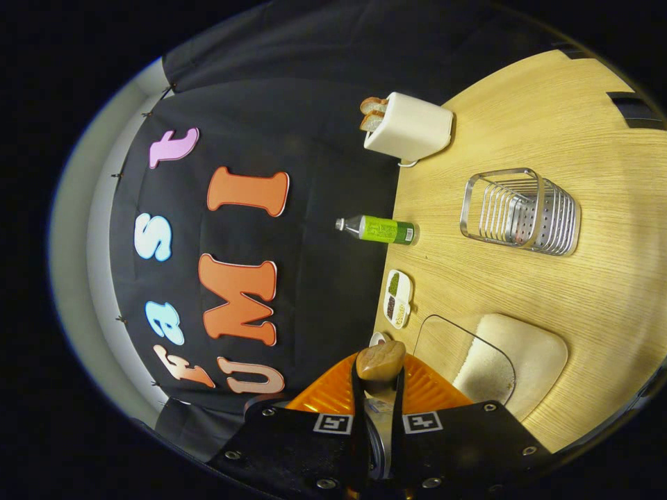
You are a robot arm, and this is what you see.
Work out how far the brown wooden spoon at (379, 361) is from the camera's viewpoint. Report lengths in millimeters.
About 98 mm.
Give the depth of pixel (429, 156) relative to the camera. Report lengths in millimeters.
About 513 mm.
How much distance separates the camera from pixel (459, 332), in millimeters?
About 324 mm.
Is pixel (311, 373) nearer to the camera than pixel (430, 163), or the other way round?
Pixel (430, 163).
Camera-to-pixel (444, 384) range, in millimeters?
About 80 mm.
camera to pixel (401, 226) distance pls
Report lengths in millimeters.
About 529 mm.
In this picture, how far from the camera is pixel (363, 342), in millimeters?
About 860 mm.
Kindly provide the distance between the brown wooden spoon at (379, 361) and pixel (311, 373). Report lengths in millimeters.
About 950 mm.
